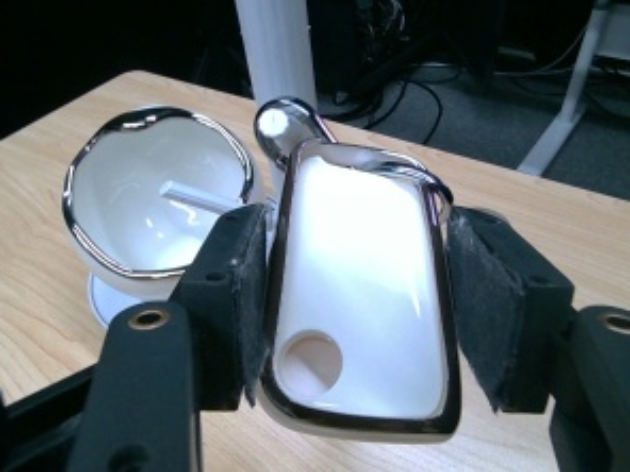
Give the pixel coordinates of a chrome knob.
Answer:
(282, 126)

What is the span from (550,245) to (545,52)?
5.659 ft

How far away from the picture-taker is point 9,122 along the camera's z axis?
3.335 feet

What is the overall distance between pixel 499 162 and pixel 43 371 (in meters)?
1.367

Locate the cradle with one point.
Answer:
(156, 200)

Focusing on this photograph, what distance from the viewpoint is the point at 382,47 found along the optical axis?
5.519 ft

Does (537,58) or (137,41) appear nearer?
(137,41)

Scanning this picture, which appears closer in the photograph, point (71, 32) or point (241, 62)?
point (71, 32)

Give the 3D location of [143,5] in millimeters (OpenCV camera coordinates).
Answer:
(-469, -632, 1249)

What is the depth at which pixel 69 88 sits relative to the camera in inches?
44.14

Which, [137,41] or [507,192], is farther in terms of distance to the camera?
[137,41]

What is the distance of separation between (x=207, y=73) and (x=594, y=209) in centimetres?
138.9

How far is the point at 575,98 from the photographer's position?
142.6cm

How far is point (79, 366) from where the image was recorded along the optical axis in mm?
323

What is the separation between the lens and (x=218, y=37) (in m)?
1.466

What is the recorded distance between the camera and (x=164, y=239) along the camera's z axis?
0.354 m

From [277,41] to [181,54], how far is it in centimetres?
143.0

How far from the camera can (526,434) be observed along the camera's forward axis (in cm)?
25.7

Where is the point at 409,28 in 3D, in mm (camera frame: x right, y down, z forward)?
(363, -797, 1752)
